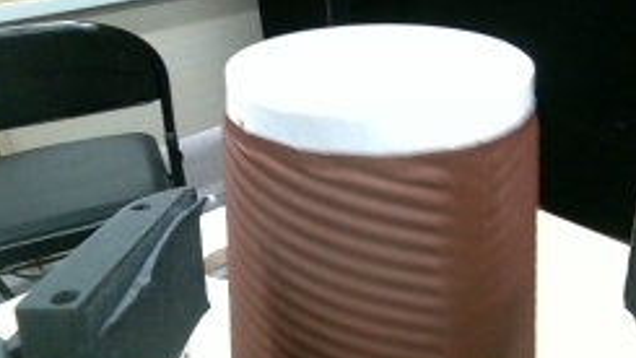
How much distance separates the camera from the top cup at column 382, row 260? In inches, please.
~4.1 inches

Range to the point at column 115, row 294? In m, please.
~0.075 meters

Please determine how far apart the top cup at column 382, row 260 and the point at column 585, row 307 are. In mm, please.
~364 millimeters

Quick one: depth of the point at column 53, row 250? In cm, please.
~105.2 centimeters

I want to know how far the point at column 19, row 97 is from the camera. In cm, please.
~93.3 centimeters

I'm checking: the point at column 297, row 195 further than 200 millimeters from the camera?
no

